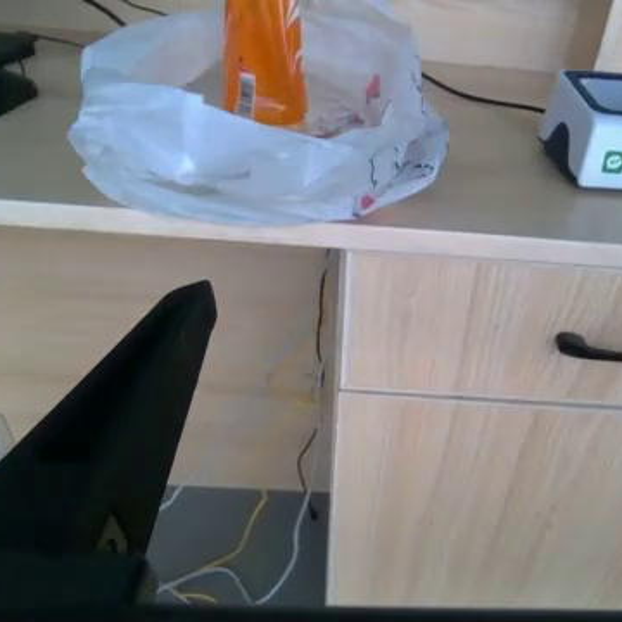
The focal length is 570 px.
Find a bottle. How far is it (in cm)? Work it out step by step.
Pixel: (265, 78)
Opposite edges: (223, 64), (301, 64)
Apparent span = 301 - 223 = 78 px
True span: about 6.1 cm
Depth = focal length * true span / apparent span = 570 * 6.1 / 78 = 44.6 cm
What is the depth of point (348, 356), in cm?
43.8
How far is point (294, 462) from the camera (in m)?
1.20
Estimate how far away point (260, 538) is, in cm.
116.7
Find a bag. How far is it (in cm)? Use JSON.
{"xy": [180, 158], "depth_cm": 27.1}
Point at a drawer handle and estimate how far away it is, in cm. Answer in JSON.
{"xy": [572, 344], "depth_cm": 42.5}
